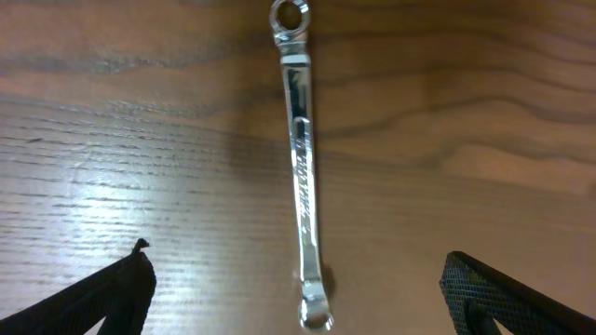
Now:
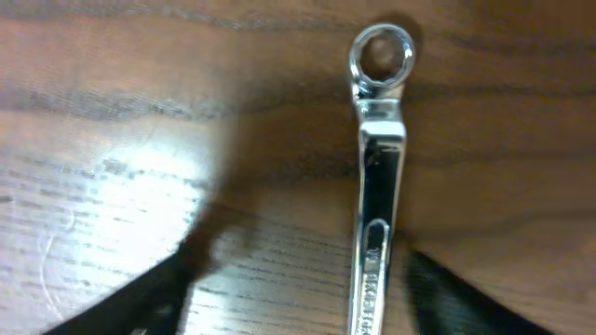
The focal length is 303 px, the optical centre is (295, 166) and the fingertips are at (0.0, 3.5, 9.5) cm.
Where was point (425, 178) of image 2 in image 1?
[329, 94]
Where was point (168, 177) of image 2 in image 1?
[158, 111]
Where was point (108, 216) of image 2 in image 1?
[117, 144]
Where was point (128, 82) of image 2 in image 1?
[125, 45]
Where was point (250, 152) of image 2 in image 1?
[214, 88]
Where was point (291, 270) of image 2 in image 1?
[252, 169]
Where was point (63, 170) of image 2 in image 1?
[81, 114]
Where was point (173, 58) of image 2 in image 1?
[155, 26]
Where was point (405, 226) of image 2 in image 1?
[320, 129]
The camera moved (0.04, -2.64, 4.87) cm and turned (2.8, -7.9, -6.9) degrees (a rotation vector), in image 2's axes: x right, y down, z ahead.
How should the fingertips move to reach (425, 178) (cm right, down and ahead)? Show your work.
In image 1: (329, 94)
Lens distortion: small
Without the rotation = (329, 94) rotated by (-2.8, 7.9, 6.9) degrees = (379, 115)
Disparity in y = 115 - 178 = -63 px
Pixels from centre = 115 - 166 = -51 px
Depth = (focal length · move down - pixels from centre · move ahead) / disparity = (303 · (-2.64) - (-51) · 4.87) / (-63) = (-799.92 - (-248.37)) / (-63) = -551.55 / (-63) = 8.8 cm
Right of the camera = (x - centre x) · depth / focal length = (425 - 295) · 8.8 / 303 = 3.8 cm
Down from the camera = (y - centre y) · depth / focal length = (178 - 166) · 8.8 / 303 = 0.3 cm
From the fingertips = (right, down, depth) - fingertips = (3.8, 0.3, 8.8) - (0.0, 3.5, 9.5) = (3.8, -3.2, -0.7) cm
If I closed now, would that point be between the fingertips? no
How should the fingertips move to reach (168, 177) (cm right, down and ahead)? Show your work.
In image 1: (158, 111)
Lens distortion: small
Without the rotation = (158, 111) rotated by (-2.8, 7.9, 6.9) degrees = (213, 116)
Disparity in y = 116 - 177 = -61 px
Pixels from centre = 116 - 166 = -50 px
Depth = (focal length · move down - pixels from centre · move ahead) / disparity = (303 · (-2.64) - (-50) · 4.87) / (-61) = (-799.92 - (-243.5)) / (-61) = -556.42 / (-61) = 9.1 cm
Right of the camera = (x - centre x) · depth / focal length = (168 - 295) · 9.1 / 303 = -3.8 cm
Down from the camera = (y - centre y) · depth / focal length = (177 - 166) · 9.1 / 303 = 0.3 cm
From the fingertips = (right, down, depth) - fingertips = (-3.8, 0.3, 9.1) - (0.0, 3.5, 9.5) = (-3.8, -3.2, -0.4) cm
If I closed now, would that point be between the fingertips? no
